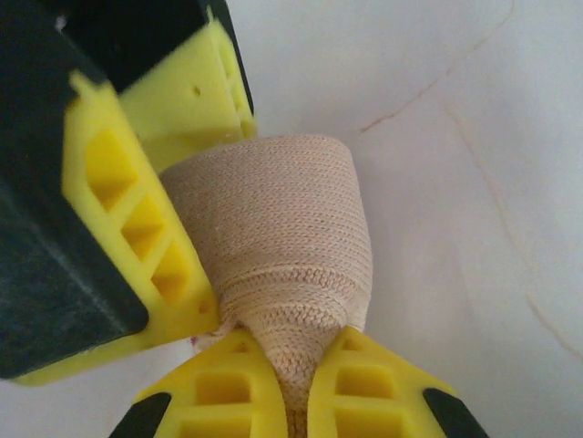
* **camera range to point (x=467, y=161):** 11.5 cm
* **point (x=383, y=201) to point (x=467, y=161) straight line:** 3.0 cm
* **true distance point (x=488, y=204) to point (x=543, y=188):** 1.5 cm
